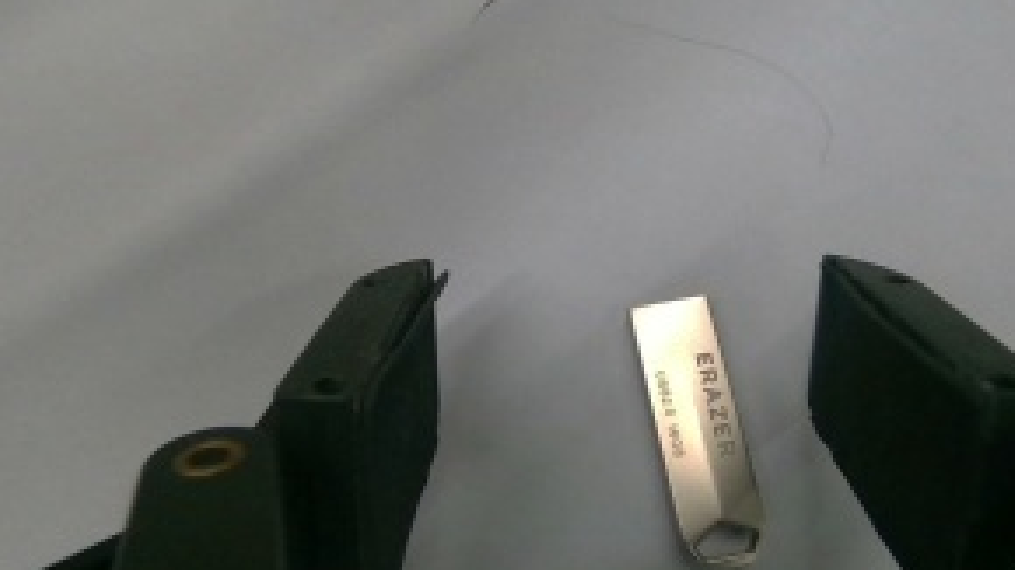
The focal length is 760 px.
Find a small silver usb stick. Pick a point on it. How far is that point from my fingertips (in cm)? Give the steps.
Where the fingertips would meet: pixel (612, 323), depth ≈ 11.4 cm
Small silver usb stick: pixel (698, 431), depth ≈ 11.0 cm
Ahead = object depth − fingertip depth = 11.0 − 11.4 = -0.4 cm
Right of the fingertips ≈ 1.2 cm
Down from the fingertips ≈ 1.6 cm
Straight-line distance = √(ahead² + right² + down²) = √((-0.4)² + 1.2² + 1.6²) = 2.0 cm
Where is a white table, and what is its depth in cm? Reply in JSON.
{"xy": [159, 117], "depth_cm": 12.9}
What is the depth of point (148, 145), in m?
0.128
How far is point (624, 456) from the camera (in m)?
0.111
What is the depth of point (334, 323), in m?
0.081
